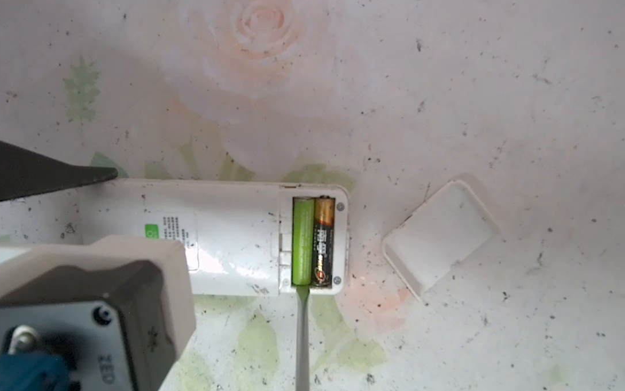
estimated 3D distance, pixel (336, 337) to pixel (88, 66):
20.2 centimeters.
estimated 3D distance, pixel (577, 160) to pixel (477, 257):
7.1 centimeters.
estimated 3D distance, pixel (6, 117) to pixel (115, 85):
6.8 centimeters.
pixel (9, 291) depth estimate:
8.3 centimeters.
pixel (336, 337) depth:
20.6 centimeters.
